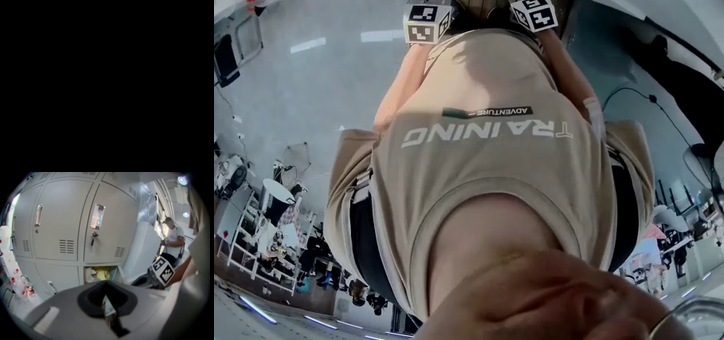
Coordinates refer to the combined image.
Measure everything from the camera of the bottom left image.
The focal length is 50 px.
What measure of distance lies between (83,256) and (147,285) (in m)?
0.307

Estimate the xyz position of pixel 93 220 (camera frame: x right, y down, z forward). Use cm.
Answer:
(-5.0, -14.8, 17.4)

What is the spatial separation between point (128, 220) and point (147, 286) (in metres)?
0.342

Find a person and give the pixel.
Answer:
(172,237)

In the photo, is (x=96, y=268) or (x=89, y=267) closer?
(x=89, y=267)

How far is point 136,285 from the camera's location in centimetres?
18.1

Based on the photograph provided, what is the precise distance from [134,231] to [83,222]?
306 millimetres

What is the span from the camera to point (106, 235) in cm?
22.5

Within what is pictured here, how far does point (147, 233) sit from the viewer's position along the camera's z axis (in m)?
0.260

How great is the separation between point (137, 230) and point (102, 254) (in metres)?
0.315

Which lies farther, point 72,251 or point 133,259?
point 133,259

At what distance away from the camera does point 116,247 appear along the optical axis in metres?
0.280

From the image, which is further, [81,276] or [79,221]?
[81,276]

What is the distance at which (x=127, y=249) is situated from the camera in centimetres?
32.2

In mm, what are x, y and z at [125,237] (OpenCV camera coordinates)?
(124, -114, 275)

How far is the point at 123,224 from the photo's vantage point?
0.775 feet

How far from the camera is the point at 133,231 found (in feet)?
0.920

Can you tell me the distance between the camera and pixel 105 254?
0.265 m
